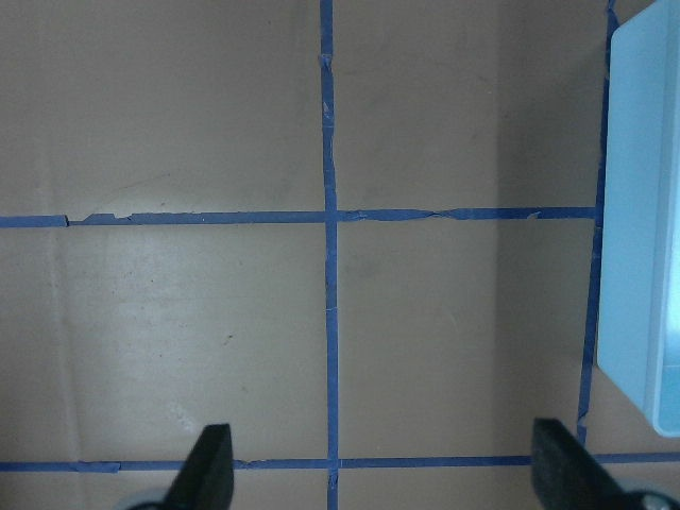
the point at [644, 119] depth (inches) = 14.4
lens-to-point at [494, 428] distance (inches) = 18.6
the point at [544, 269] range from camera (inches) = 17.5
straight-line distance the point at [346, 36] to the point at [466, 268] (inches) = 8.8
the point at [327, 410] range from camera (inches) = 18.5
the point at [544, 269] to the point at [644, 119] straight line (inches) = 5.7
